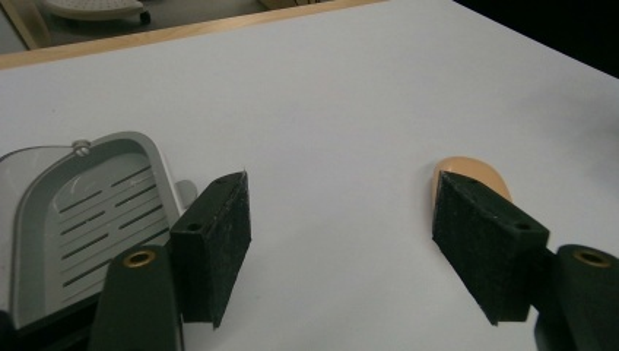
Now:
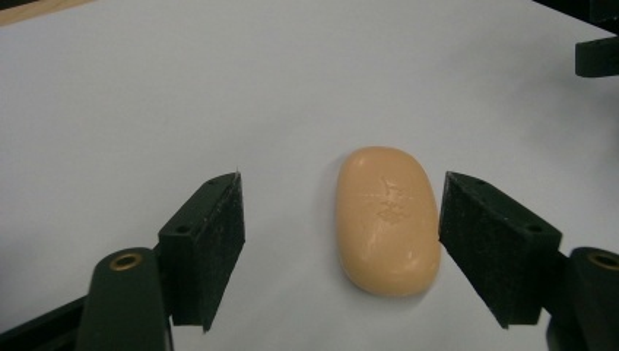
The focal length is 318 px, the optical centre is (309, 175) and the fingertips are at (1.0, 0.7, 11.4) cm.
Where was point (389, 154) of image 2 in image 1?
[472, 164]
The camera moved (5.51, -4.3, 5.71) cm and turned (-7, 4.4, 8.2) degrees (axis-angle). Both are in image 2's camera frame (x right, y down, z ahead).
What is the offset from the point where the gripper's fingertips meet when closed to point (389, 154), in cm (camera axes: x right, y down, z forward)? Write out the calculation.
Match in image 1: (472, 164)
Lens distortion: small
Without the rotation = (472, 164) rotated by (7, -4.4, -8.2) degrees = (439, 105)
Shift in x = 439 - 389 = 50 px
Pixels from centre = 439 - 309 = 130 px
Depth = (focal length · move right - pixels from centre · move ahead) / shift = (318 · 5.51 - 130 · 5.71) / 50 = (1752.18 - 742.3) / 50 = 1009.88 / 50 = 20.2 cm
Right of the camera = (x - centre x) · depth / focal length = (389 - 309) · 20.2 / 318 = 5.1 cm
Down from the camera = (y - centre y) · depth / focal length = (154 - 175) · 20.2 / 318 = -1.3 cm
Offset = (right, down, depth) - fingertips = (5.1, -1.3, 20.2) - (1.0, 0.7, 11.4) = (4.1, -2.0, 8.8) cm
Between the fingers? no
